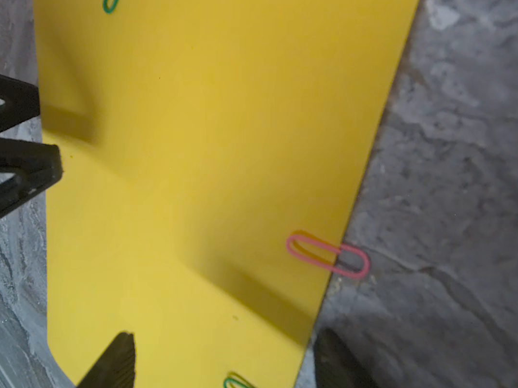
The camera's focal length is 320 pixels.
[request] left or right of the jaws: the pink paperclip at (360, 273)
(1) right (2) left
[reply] (1)
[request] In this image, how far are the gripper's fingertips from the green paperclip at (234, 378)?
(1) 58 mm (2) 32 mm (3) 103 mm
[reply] (2)
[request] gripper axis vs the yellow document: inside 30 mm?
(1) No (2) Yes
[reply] (1)
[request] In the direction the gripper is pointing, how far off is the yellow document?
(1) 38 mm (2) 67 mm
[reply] (1)
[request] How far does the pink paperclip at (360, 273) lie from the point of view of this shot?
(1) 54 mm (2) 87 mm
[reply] (2)
